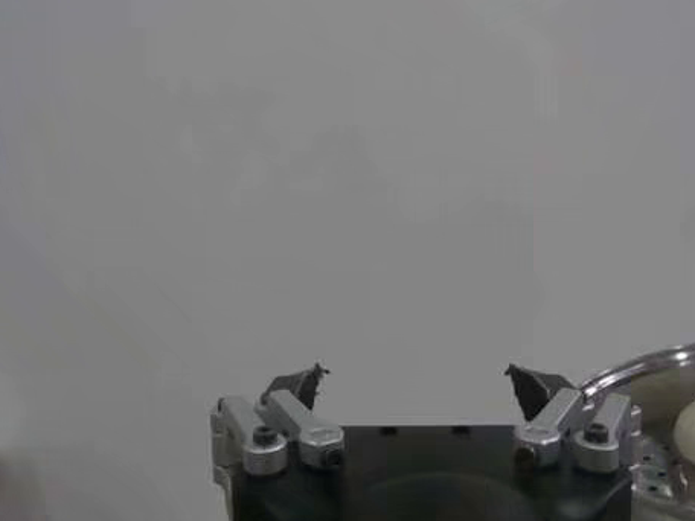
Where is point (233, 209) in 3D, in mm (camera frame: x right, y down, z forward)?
(-138, -63, 629)

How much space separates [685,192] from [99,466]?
81.9 centimetres

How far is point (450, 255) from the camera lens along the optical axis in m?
0.624

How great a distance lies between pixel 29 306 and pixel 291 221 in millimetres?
335

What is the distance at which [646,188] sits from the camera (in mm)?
608

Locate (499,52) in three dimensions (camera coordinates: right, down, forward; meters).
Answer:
(0.190, -0.259, 0.610)

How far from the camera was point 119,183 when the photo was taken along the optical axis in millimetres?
630

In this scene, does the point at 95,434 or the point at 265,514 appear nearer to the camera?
the point at 265,514

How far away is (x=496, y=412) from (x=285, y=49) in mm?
526

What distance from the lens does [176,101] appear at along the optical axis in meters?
0.625

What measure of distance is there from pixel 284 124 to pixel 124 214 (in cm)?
22.3

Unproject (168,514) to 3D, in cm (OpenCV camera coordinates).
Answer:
(-22.6, 32.2, 65.3)

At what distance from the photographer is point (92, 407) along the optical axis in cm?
64.6

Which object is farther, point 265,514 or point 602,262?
point 602,262

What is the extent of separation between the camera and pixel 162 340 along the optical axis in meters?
0.639

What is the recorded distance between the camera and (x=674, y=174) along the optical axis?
605 mm

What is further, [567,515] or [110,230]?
[110,230]

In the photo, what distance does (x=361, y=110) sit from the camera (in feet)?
2.034

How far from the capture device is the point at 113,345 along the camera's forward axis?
0.641m

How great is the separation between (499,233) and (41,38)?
60.0 centimetres

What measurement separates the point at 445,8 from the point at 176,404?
596mm
